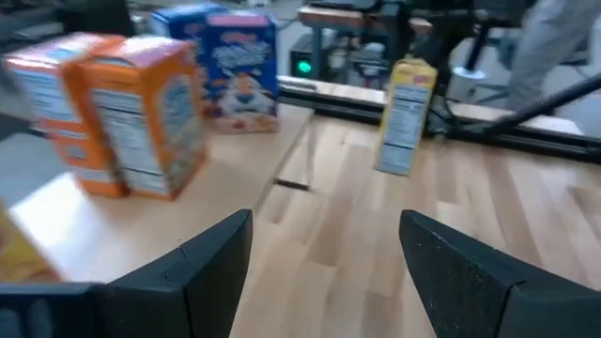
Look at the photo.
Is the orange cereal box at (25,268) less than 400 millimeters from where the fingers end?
yes

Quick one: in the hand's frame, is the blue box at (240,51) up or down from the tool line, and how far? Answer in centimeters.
The gripper's vertical error to the blue box at (240,51), expressed in its own frame, is 6.5 centimeters up.

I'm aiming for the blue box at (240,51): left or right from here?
Should be left.

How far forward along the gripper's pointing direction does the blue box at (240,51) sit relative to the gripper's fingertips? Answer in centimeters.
Around 22.8 centimeters to go.

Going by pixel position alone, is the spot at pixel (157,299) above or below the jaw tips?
The spot at pixel (157,299) appears below the jaw tips in the image.

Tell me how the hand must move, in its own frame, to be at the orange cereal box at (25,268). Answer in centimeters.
It's 16.6 centimeters to the left, 5.4 centimeters down and 4.4 centimeters forward in the gripper's frame.

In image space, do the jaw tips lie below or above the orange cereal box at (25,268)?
The jaw tips appear above the orange cereal box at (25,268) in the picture.

